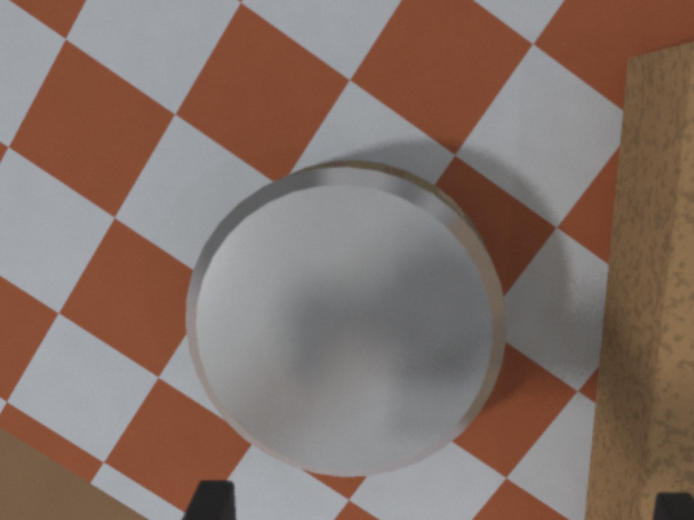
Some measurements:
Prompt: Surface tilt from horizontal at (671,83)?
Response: 90°

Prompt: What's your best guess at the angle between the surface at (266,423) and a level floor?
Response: 0°

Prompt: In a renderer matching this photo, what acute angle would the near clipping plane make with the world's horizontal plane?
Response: 13°

